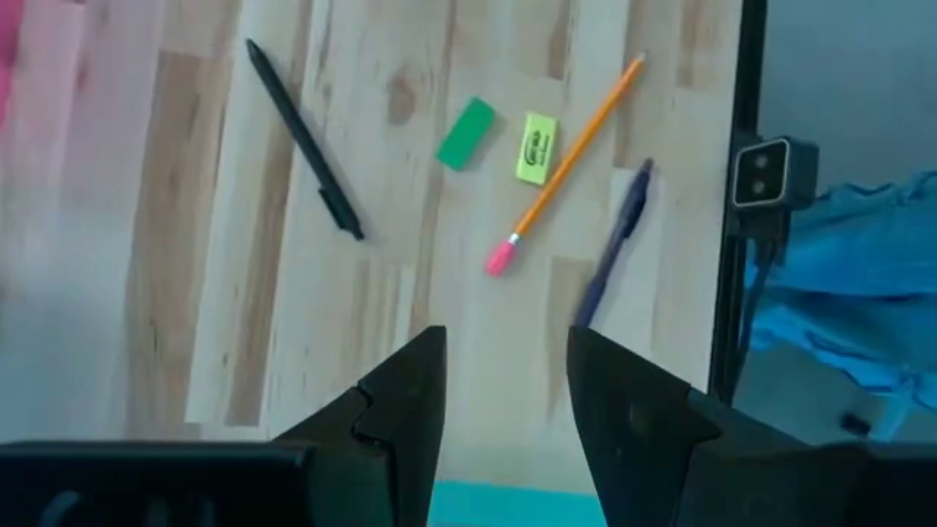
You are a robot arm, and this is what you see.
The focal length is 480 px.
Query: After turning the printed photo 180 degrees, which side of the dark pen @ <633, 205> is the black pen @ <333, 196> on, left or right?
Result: right
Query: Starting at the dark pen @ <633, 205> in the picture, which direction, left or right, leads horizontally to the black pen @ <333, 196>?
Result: left
